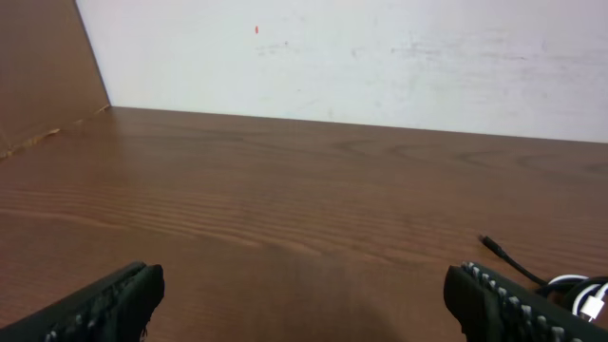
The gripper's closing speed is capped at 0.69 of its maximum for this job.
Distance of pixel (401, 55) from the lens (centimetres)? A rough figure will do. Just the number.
54
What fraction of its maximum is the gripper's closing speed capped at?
The closing speed is capped at 0.69 of its maximum.
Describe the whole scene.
A mostly empty brown wood-grain surface stretches back to a white wall, with a brown panel standing at the left. Some black and white cables lie at the right edge. Two dark, textured gripper fingers reach in from the bottom corners.
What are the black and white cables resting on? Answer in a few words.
The brown wood-grain surface.
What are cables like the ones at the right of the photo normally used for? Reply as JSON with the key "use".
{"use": "carrying power or data between devices"}
